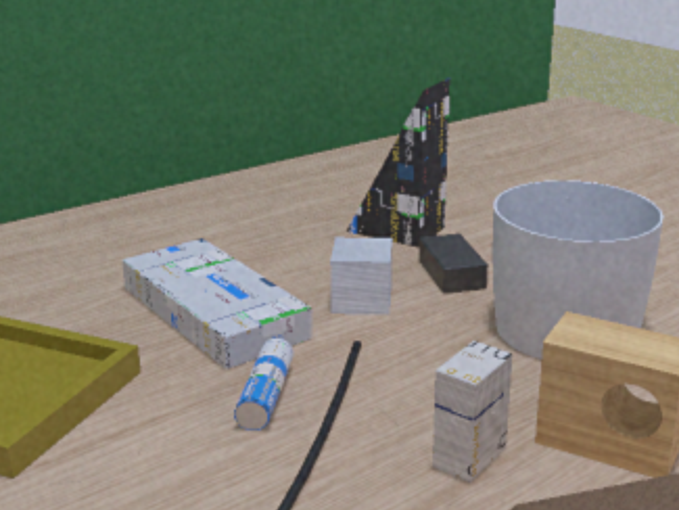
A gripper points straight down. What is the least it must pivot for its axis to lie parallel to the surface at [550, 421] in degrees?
0
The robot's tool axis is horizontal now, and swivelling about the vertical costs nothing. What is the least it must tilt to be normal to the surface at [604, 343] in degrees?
89
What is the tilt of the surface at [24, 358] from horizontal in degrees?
0
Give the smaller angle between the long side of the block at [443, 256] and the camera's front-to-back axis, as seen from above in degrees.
13
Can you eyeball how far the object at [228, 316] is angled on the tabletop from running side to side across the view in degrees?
54
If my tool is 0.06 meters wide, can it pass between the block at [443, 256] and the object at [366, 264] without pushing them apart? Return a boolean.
false
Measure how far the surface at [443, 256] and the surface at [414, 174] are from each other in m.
0.07
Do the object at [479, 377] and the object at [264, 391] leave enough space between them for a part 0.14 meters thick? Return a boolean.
false
